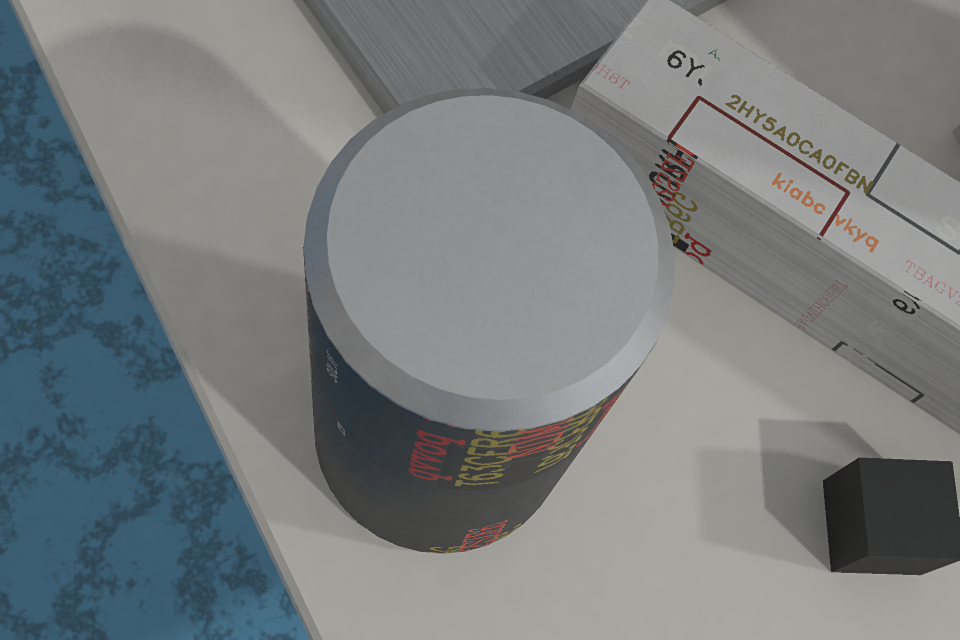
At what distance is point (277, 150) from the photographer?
0.350 meters

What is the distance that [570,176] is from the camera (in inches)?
8.58

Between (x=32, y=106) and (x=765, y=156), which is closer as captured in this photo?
(x=765, y=156)

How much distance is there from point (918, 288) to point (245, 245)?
178 mm

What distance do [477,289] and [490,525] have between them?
9.2cm

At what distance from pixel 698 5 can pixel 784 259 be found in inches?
3.74

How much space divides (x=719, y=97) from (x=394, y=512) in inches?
5.41

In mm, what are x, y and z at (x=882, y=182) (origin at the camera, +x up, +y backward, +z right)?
(35, -315, 104)

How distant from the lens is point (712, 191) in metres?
0.319

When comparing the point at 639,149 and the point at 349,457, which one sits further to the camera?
the point at 639,149

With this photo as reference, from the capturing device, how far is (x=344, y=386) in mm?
218

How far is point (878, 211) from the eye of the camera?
31.2cm

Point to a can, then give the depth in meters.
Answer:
(474,309), 0.207 meters

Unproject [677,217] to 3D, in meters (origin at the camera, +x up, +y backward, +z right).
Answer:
(0.028, -0.339, 0.055)

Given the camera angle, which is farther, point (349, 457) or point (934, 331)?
point (934, 331)

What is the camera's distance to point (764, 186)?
0.310m

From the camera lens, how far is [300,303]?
334 mm

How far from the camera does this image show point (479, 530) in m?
0.285
